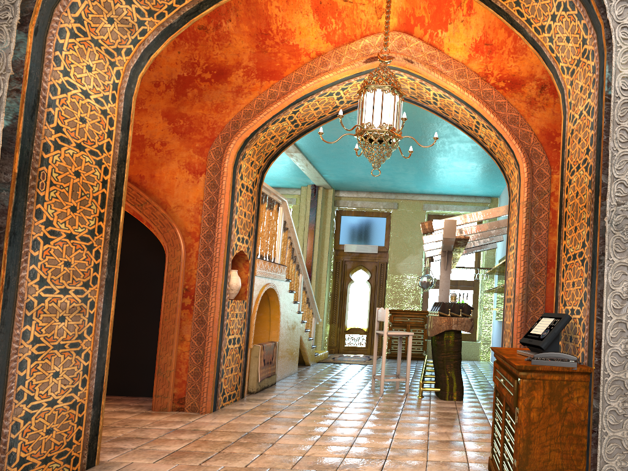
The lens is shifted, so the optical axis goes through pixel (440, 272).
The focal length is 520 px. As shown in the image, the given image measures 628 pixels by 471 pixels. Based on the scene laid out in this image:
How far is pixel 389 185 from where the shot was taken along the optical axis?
1339 cm

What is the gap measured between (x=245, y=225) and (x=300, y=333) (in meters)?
3.71

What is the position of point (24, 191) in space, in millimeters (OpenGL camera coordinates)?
(-2606, 512, -3263)

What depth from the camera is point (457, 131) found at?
9.10 m

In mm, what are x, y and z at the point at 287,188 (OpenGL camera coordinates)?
(-4170, 2292, -14193)

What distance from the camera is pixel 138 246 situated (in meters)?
7.15

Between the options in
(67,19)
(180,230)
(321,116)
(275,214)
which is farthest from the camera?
(275,214)

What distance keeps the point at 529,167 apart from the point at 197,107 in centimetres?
418

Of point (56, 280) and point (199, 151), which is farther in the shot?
point (199, 151)

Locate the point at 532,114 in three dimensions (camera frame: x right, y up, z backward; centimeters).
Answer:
(112, 196, -649)

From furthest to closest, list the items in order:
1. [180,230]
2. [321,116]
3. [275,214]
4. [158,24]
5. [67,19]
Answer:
[275,214]
[321,116]
[180,230]
[158,24]
[67,19]

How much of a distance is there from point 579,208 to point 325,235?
1097 centimetres

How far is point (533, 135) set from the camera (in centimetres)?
646

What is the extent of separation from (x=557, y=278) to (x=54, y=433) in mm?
3819

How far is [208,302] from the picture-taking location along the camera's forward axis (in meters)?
6.28

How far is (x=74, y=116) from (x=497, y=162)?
5145mm

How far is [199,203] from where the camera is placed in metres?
6.39

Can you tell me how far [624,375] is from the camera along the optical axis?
3011mm

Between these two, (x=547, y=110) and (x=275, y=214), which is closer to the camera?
(x=547, y=110)

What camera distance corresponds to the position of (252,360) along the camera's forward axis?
7626mm

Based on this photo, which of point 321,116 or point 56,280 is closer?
point 56,280

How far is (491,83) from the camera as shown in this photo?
6510 millimetres

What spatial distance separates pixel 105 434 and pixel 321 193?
369 inches
